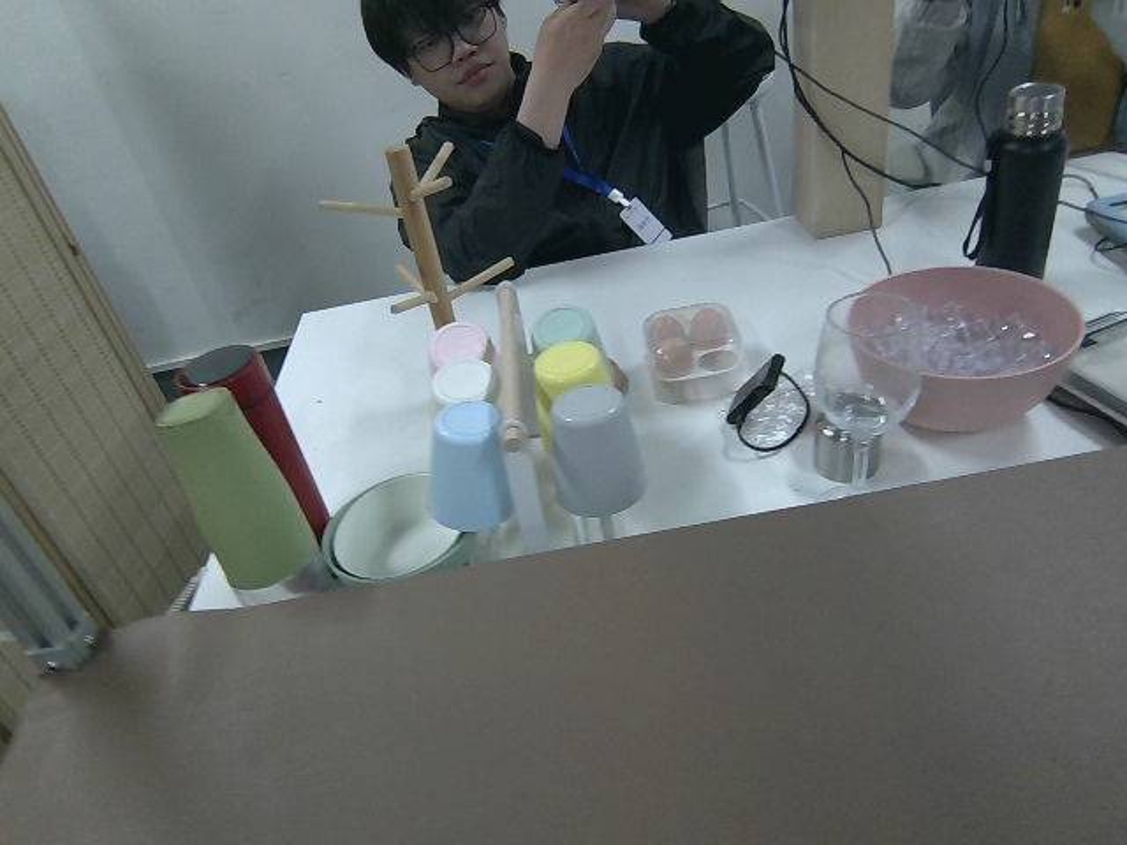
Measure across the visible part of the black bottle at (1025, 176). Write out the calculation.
True size ≈ 6.4 cm
Edge pixels: (991, 170), (1058, 183)
Size in the image = √((1058 - 991)² + (183 - 170)²) = 68 px
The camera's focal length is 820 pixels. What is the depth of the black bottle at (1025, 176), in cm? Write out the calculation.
Distance = focal length · true size / size in the image = 820 · 6.4 / 68 = 77.2 cm
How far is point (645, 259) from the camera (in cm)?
116.1
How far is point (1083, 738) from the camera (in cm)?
40.9
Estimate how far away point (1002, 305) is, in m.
0.779
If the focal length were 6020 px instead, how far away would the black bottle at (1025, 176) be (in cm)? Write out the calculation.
Distance = focal length · true size / size in the image = 6020 · 6.4 / 68 = 566.6 cm
